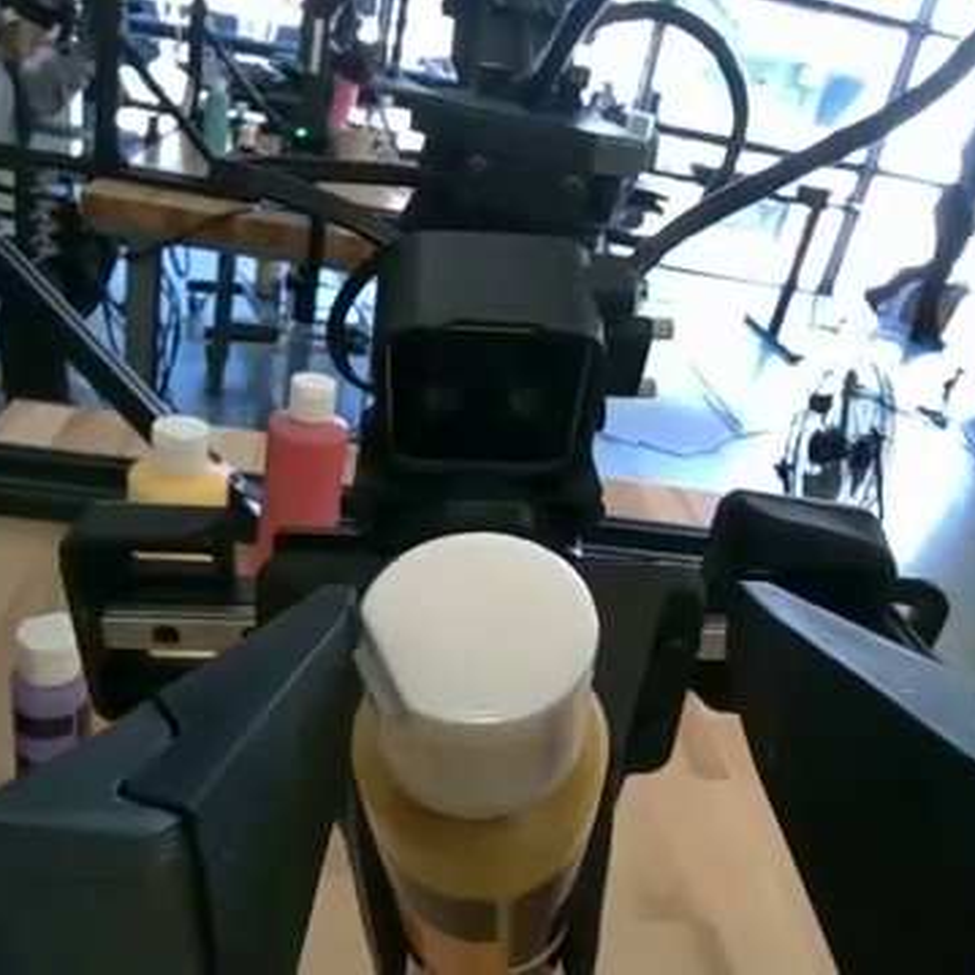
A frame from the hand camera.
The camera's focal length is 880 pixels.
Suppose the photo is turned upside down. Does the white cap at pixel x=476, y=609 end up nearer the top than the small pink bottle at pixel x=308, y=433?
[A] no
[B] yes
B
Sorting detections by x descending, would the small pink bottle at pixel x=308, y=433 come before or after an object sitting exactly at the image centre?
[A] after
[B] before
A
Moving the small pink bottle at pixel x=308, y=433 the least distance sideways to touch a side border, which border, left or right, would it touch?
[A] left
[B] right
A
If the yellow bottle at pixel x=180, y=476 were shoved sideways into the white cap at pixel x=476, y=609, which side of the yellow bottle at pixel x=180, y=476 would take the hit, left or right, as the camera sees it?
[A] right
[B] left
A
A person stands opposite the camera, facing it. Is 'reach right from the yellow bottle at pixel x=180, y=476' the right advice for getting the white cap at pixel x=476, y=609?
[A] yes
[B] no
B
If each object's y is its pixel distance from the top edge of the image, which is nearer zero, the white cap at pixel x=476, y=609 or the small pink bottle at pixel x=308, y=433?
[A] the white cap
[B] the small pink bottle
B
